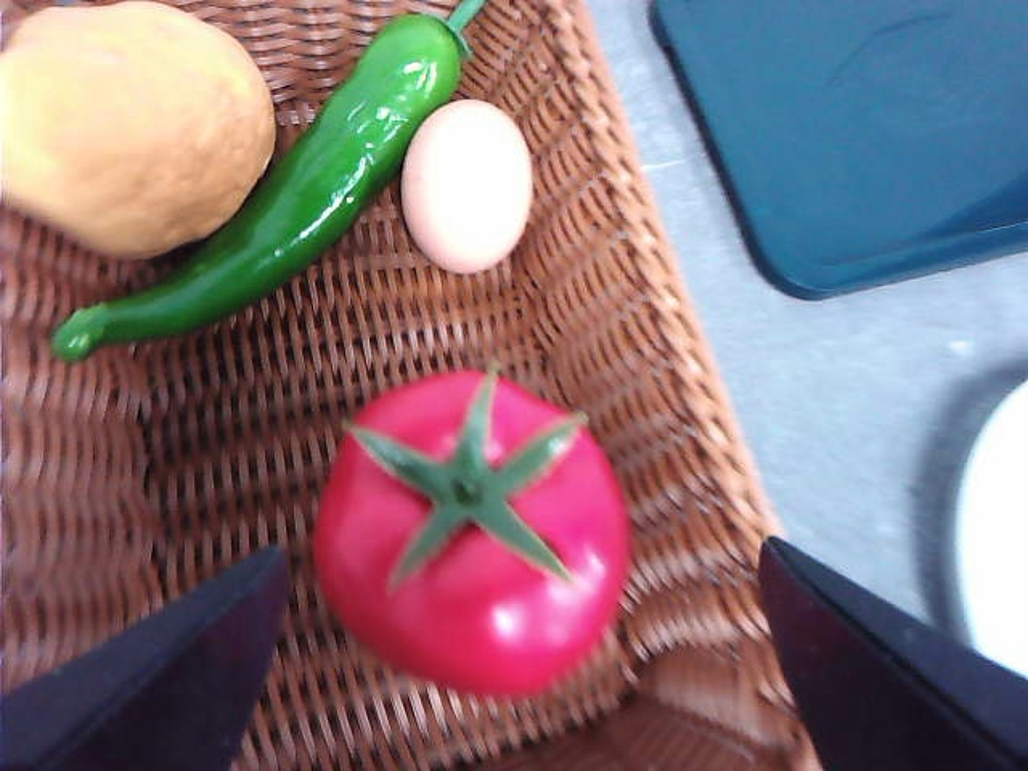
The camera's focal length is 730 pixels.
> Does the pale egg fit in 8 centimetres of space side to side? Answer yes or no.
Yes.
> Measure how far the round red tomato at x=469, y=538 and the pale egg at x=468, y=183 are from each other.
11.9 centimetres.
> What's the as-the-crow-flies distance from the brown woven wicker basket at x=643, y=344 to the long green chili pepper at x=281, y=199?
12.4 centimetres.
